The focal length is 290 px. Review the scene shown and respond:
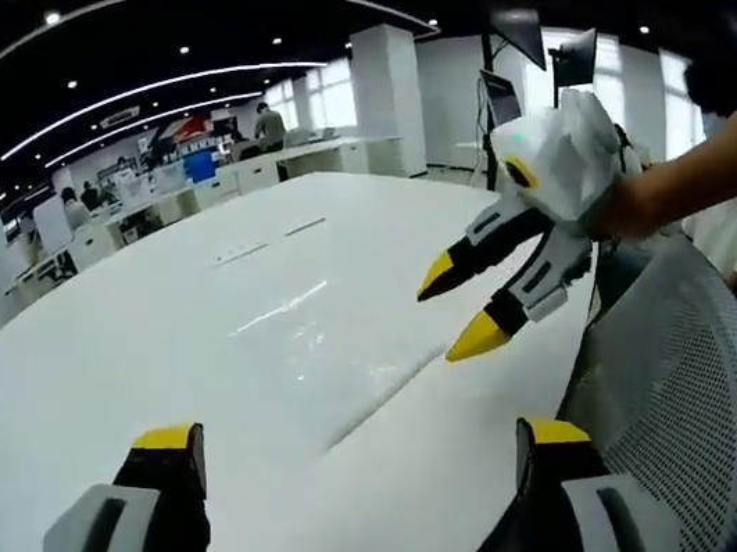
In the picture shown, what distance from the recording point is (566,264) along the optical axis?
6.49 inches

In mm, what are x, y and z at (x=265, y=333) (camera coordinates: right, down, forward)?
(-127, 71, 344)

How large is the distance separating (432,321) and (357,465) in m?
0.193

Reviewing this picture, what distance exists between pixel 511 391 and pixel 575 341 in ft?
0.390

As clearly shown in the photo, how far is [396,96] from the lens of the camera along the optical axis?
11.832 ft

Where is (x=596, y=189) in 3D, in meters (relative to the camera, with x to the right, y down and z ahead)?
(0.135, -0.053, 0.130)

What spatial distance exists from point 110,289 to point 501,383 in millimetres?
809

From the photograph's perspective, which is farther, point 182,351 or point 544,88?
point 544,88

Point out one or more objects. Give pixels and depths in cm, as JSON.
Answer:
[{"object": "white table", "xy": [114, 357], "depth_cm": 30.7}]

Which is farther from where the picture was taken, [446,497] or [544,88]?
[544,88]

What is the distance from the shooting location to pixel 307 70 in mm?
4778

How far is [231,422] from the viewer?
0.754 ft

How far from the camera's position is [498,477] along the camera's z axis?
16.7 centimetres

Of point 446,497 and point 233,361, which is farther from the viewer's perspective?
point 233,361

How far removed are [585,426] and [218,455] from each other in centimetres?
32.5

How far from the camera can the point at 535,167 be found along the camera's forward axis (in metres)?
0.142

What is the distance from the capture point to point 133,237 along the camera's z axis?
3050 millimetres

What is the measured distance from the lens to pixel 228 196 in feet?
6.974
